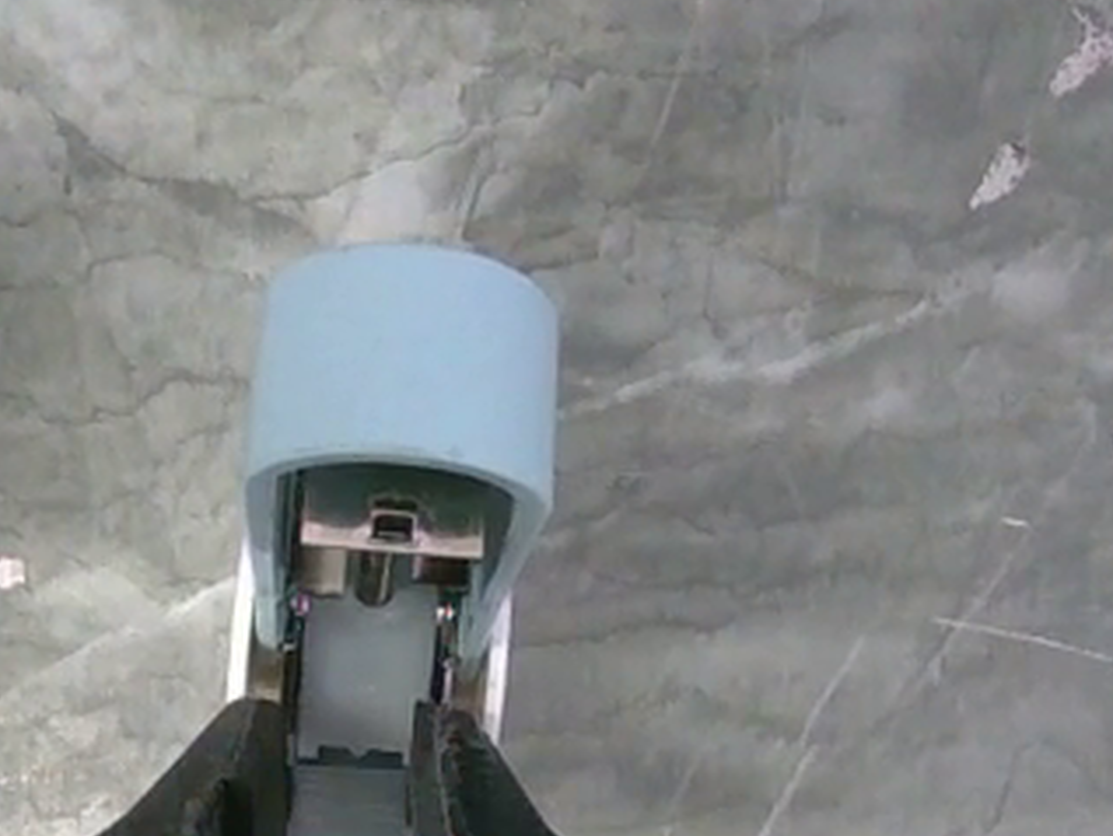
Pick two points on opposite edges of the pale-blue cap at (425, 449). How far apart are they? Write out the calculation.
True span: about 2.1 cm
Edge pixels: (251, 440), (551, 457)
Span in pixels = sqrt((551 - 251)^2 + (457 - 440)^2) = 300 px
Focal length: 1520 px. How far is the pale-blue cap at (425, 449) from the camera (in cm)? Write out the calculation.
Depth = focal length * true span / span in pixels = 1520 * 2.1 / 300 = 10.6 cm
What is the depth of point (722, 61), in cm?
16.1
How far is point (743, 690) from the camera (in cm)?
17.8
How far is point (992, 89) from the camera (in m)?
0.162
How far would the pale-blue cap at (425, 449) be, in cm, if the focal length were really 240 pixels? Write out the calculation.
Depth = focal length * true span / span in pixels = 240 * 2.1 / 300 = 1.7 cm
